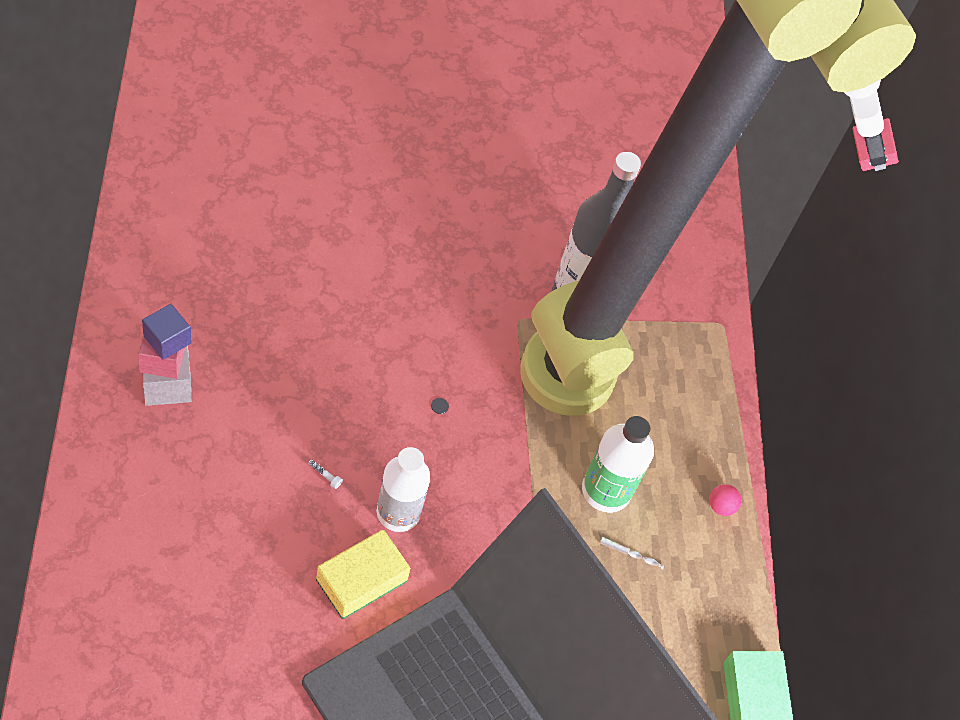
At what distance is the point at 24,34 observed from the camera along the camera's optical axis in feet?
10.96

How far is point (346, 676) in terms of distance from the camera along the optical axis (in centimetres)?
171.1

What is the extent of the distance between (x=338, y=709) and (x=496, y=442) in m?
0.40

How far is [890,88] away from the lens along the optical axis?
246.8 cm

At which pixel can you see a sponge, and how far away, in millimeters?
(362,574), 1746 millimeters

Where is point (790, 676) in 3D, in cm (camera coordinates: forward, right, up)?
(268.5, 55.5, -56.6)

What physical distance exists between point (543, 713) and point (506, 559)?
0.591ft

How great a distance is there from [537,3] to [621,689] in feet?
3.71

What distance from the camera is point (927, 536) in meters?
2.16

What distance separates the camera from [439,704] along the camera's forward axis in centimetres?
170.9

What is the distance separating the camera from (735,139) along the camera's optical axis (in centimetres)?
154.8

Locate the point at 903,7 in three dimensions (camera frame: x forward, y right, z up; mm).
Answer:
(3797, 1071, 891)

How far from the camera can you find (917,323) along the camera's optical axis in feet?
7.45

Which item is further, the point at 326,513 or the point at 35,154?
the point at 35,154

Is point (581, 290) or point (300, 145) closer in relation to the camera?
point (581, 290)

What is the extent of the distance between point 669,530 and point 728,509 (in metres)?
0.08

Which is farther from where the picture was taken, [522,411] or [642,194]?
[522,411]

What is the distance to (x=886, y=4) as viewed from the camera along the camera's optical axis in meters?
1.46
